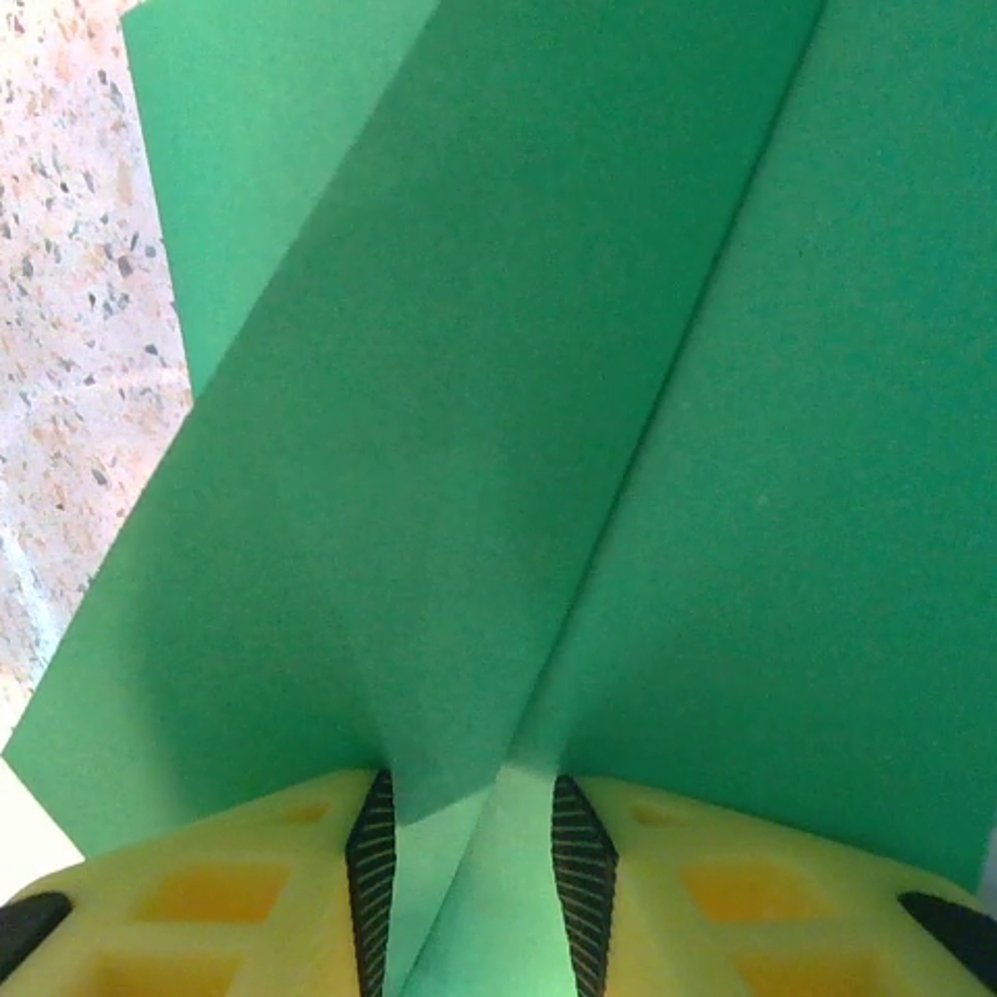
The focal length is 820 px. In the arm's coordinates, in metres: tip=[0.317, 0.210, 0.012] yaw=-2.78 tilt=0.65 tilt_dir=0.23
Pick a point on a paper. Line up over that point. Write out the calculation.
Paper: at (632, 416)
Spot straight below the gripper: (482, 806)
Error right in the image ≈ 0.015 m
Error up in the image ≈ 0.048 m
Image right, in the arm's axes = (cos(yaw), sin(yaw)) = (cos(-2.78), sin(-2.78)) = (-0.935, -0.354)
Image up, in the arm's axes = (-sin(yaw), cos(yaw)) = (0.354, -0.935)
Move = error right · image right + error up · image up = 0.015 · (-0.935, -0.354) + 0.048 · (0.354, -0.935) = (0.003, -0.050) m
Goal = tip + move = (0.317, 0.210) + (0.003, -0.050) = (0.320, 0.160) m
Distance to move = √(0.003² + (-0.050)²) = 0.050 m
Already lined up (within 0.02 m)? 0.050 ≥ 0.02, so no
